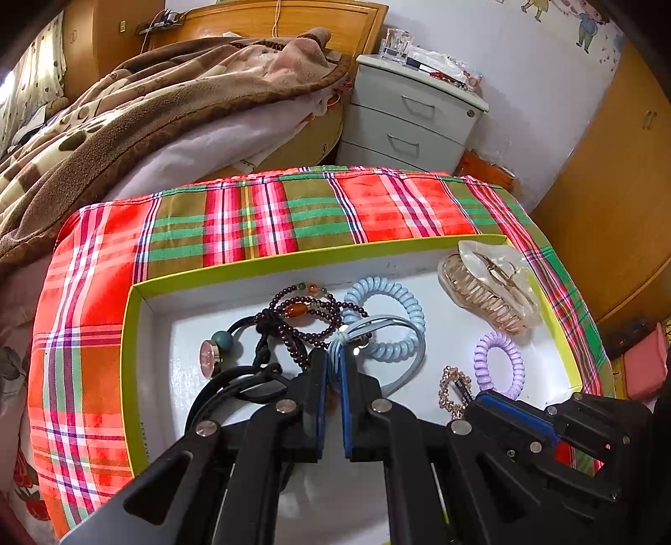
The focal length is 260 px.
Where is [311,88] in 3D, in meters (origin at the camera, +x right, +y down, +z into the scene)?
(-0.042, -0.421, 0.422)

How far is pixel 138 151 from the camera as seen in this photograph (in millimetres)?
242

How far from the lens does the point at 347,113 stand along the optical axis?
2.195 feet

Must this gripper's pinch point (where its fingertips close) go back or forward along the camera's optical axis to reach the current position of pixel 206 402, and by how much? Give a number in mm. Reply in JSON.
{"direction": "back", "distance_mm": 28}

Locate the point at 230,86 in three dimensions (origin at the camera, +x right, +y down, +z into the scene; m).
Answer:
(-0.189, -0.378, 0.345)

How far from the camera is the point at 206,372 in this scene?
113 mm

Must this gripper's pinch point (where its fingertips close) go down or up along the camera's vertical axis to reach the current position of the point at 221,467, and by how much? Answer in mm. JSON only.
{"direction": "down", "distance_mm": 17}

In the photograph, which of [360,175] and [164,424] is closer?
[164,424]

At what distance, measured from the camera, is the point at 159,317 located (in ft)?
0.412

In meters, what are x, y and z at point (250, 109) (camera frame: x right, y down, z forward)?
(-0.142, -0.313, 0.358)

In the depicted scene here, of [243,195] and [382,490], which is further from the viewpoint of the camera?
[243,195]

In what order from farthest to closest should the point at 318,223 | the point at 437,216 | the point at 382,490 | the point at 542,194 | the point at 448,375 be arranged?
the point at 542,194 → the point at 437,216 → the point at 318,223 → the point at 448,375 → the point at 382,490

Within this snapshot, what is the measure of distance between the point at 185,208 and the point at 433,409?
227 millimetres

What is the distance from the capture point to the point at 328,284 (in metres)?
0.157

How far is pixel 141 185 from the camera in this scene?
0.254 metres

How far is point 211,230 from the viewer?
0.169m

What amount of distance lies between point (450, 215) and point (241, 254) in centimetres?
19.5

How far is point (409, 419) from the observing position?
0.234 feet

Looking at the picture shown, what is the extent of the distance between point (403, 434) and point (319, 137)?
2.459ft

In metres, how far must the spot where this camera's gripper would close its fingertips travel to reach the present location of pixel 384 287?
0.059

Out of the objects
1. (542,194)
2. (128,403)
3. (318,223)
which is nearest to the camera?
(128,403)

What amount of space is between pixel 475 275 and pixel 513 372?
8.4 cm

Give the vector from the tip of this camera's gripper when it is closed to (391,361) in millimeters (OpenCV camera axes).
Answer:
(35, 8, 12)

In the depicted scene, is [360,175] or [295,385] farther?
[360,175]

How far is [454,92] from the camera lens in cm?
50.7

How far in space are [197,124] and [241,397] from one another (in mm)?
390

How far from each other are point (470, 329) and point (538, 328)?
75mm
